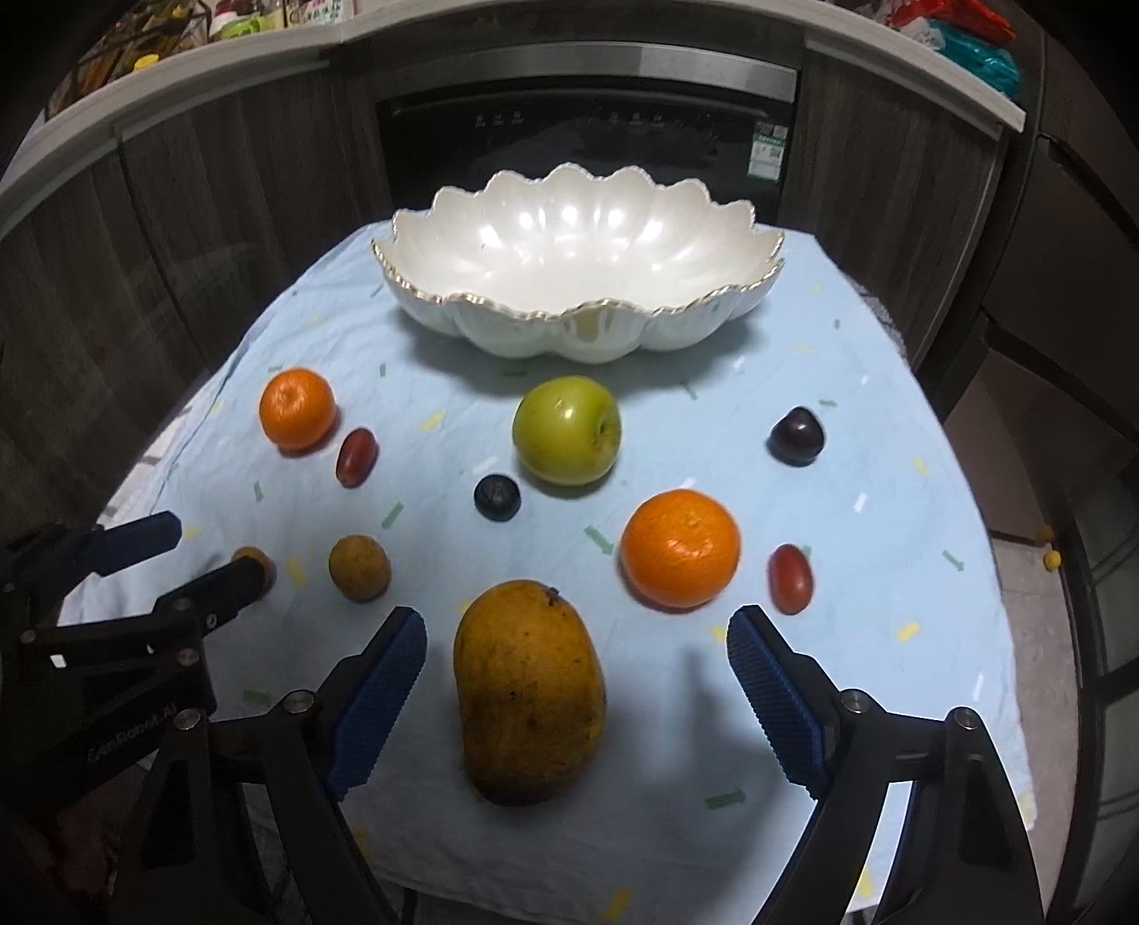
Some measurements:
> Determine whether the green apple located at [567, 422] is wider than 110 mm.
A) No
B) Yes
A) No
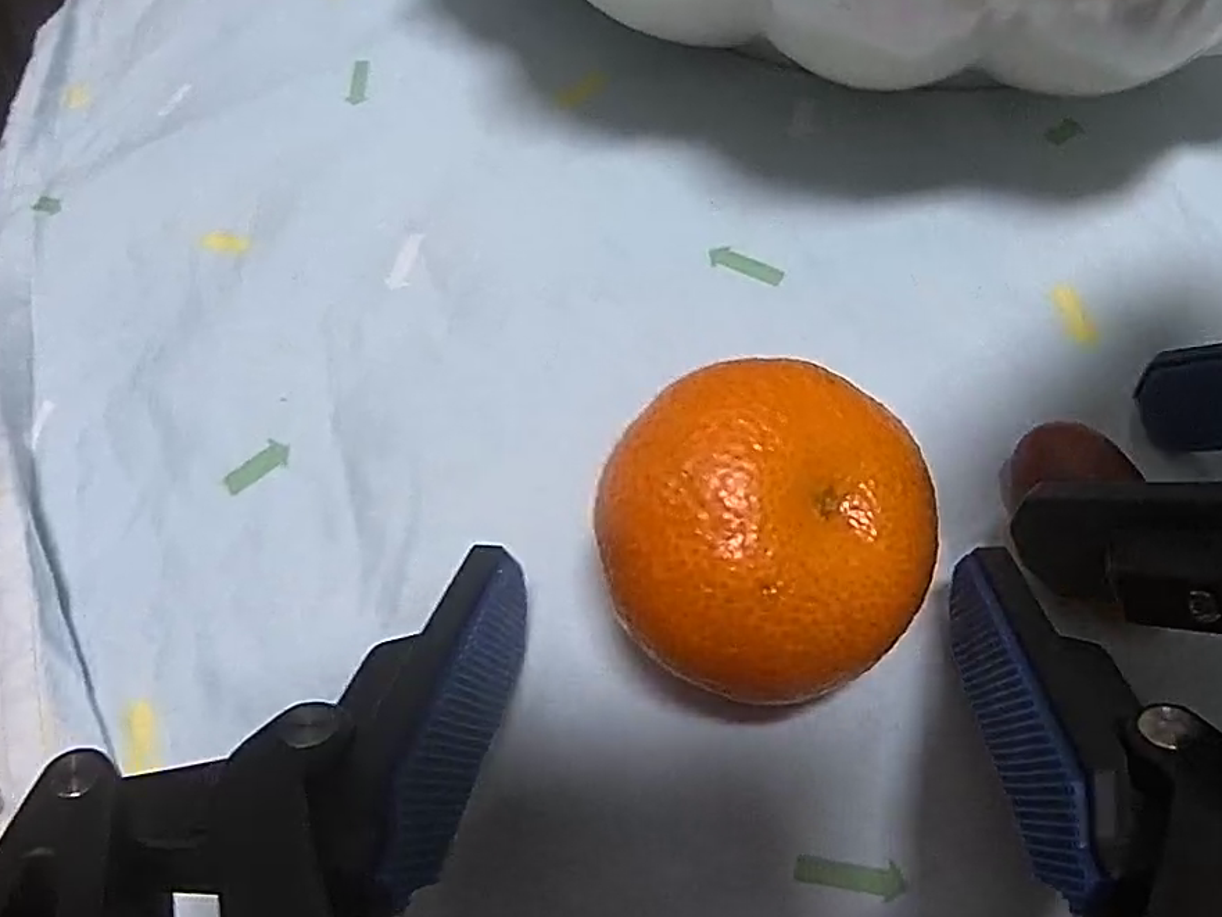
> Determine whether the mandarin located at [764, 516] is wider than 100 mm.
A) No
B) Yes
A) No
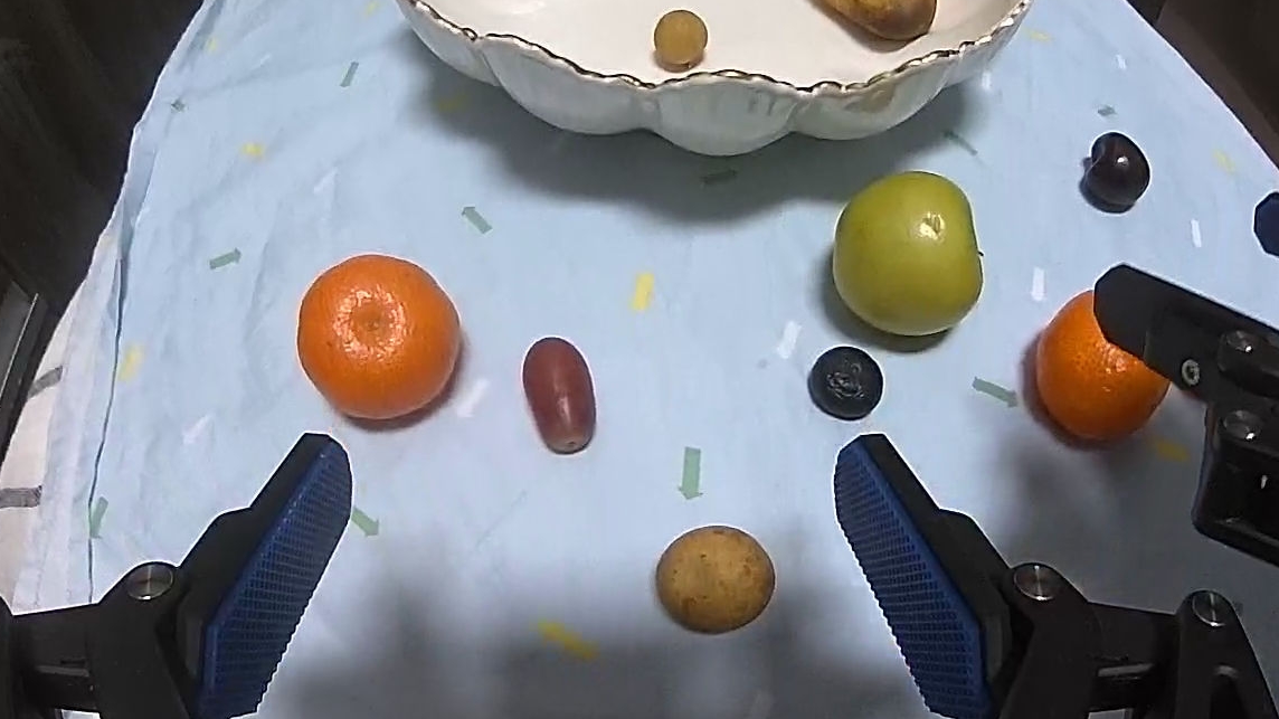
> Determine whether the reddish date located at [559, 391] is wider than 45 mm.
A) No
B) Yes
A) No
